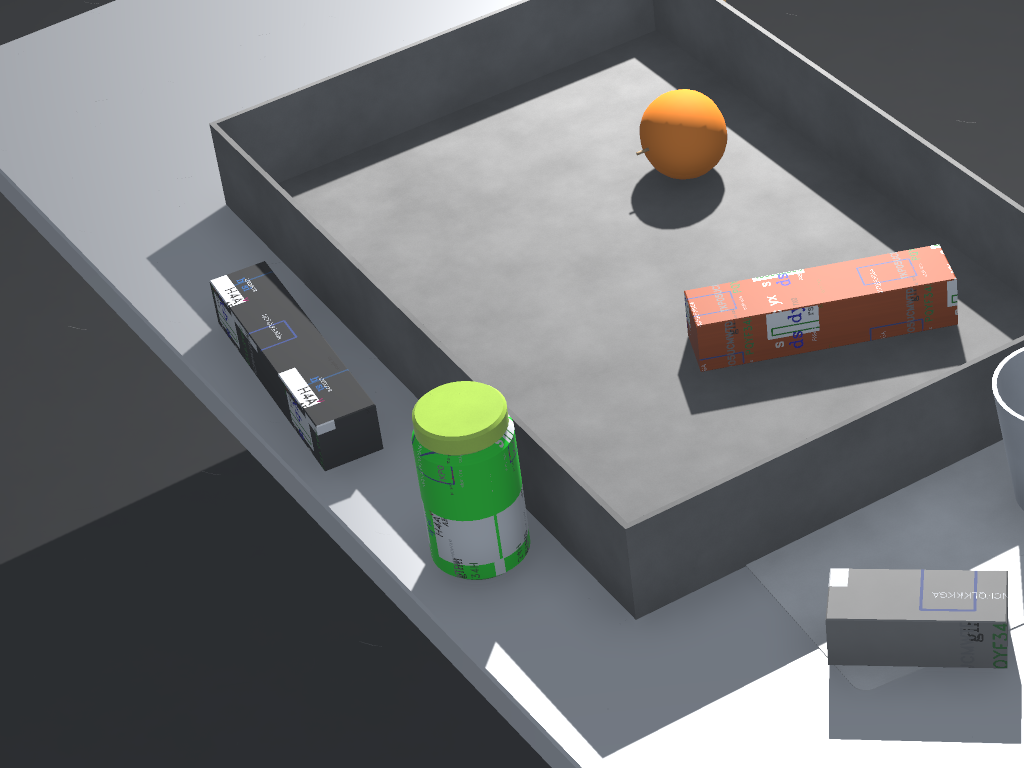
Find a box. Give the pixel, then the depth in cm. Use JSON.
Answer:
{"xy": [821, 307], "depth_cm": 195.0}

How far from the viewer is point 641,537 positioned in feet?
5.722

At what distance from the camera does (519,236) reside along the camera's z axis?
83.66 inches

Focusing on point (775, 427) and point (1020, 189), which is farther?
point (1020, 189)

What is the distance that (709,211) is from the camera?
2.123 meters

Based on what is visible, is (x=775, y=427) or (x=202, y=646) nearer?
(x=775, y=427)

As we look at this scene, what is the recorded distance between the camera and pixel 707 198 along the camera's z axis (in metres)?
2.137

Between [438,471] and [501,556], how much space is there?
80mm

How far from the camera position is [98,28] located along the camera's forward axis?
245.5cm

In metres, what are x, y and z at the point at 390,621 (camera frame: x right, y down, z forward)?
(-0.117, 0.229, 2.732)

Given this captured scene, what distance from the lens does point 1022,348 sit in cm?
180.6

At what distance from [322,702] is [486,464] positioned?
3.072 ft

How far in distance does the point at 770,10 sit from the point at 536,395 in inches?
66.61

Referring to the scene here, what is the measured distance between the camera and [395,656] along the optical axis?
2691mm

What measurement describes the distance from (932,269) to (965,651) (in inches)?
14.06

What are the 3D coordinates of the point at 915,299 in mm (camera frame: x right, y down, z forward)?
(279, -58, 1958)

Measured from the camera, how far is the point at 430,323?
6.724ft

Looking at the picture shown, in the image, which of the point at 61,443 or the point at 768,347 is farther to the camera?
the point at 61,443
